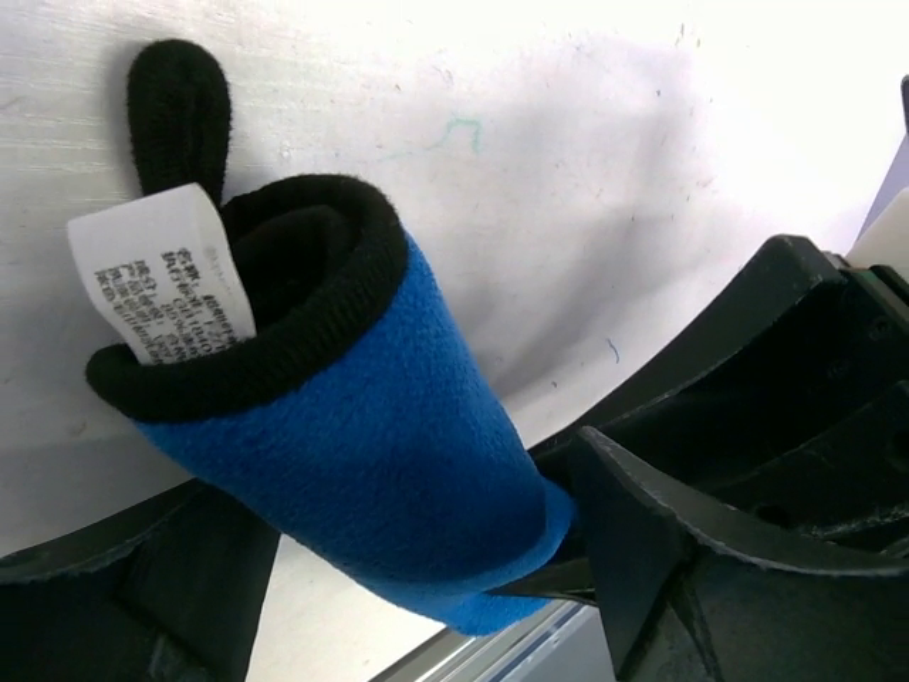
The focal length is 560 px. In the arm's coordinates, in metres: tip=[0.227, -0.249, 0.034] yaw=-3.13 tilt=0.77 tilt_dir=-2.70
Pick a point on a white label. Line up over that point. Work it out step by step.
White label: pixel (149, 277)
Spot straight below the gripper: (433, 437)
Error right in the image ≈ -0.057 m
Error up in the image ≈ 0.068 m
Image right, in the arm's axes = (cos(yaw), sin(yaw)) = (cos(-3.13), sin(-3.13)) = (-1.000, -0.012)
Image up, in the arm's axes = (-sin(yaw), cos(yaw)) = (0.012, -1.000)
Move = error right × image right + error up × image up = -0.057 × (-1.000, -0.012) + 0.068 × (0.012, -1.000) = (0.058, -0.067) m
Target = tip + move = (0.227, -0.249) + (0.058, -0.067) = (0.285, -0.316) m
Distance to move = √(0.058² + (-0.067)²) = 0.089 m
Lined up before the move (within 0.02 m)? 0.089 ≥ 0.02, so no
